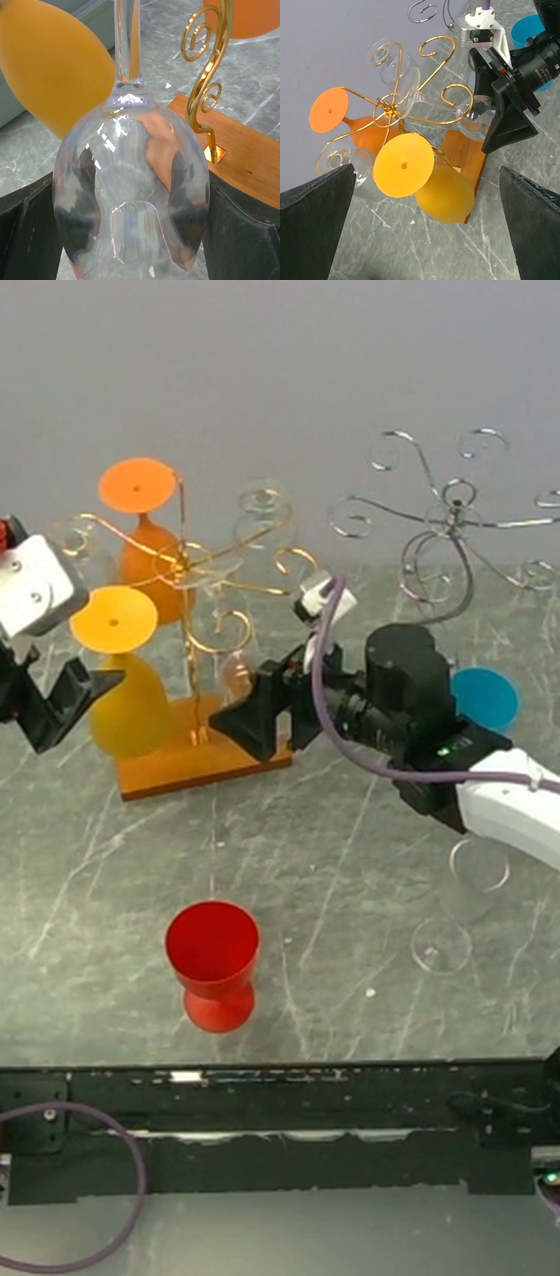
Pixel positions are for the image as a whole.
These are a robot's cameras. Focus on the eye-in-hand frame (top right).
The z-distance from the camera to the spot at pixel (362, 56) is 0.676 metres.
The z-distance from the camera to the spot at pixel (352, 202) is 0.737 metres.
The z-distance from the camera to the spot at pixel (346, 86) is 0.675 metres.
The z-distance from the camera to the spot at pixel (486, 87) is 0.379 metres.
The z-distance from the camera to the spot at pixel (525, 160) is 0.560 metres.
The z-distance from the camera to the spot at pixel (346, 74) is 0.661 metres.
